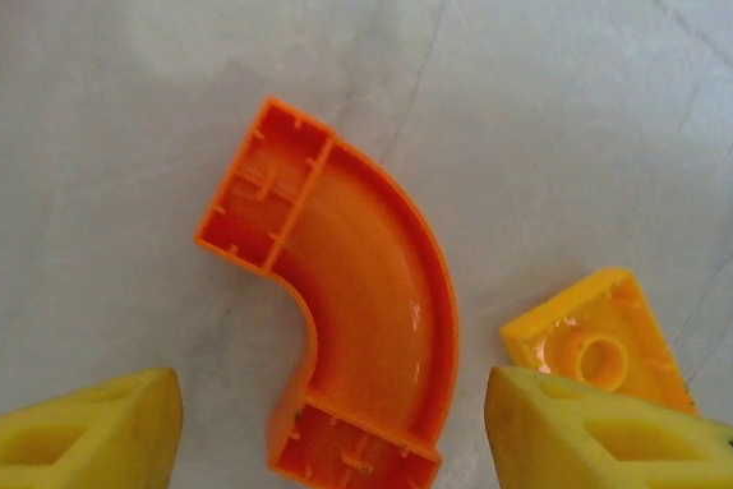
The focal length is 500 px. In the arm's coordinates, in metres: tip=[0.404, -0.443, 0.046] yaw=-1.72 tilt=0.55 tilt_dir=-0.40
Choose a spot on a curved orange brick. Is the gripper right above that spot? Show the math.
Curved orange brick: at (367, 332)
Where the gripper would land: (327, 386)
Gap right in the image: about 0.009 m
Gap up in the image: about 0.009 m
Image right, in the arm's axes = (cos(yaw), sin(yaw)) = (cos(-1.72), sin(-1.72)) = (-0.149, -0.989)
Image up, in the arm's axes = (-sin(yaw), cos(yaw)) = (0.989, -0.149)
Move = gap right * image right + gap up * image up = 0.009 * (-0.149, -0.989) + 0.009 * (0.989, -0.149) = (0.008, -0.010) m
Goal = tip + move = (0.404, -0.443) + (0.008, -0.010) = (0.412, -0.453) m
Distance to move = sqrt(0.008^2 + (-0.010)^2) = 0.013 m
Lined up (within 0.02 m)? 0.013 < 0.02, so yes
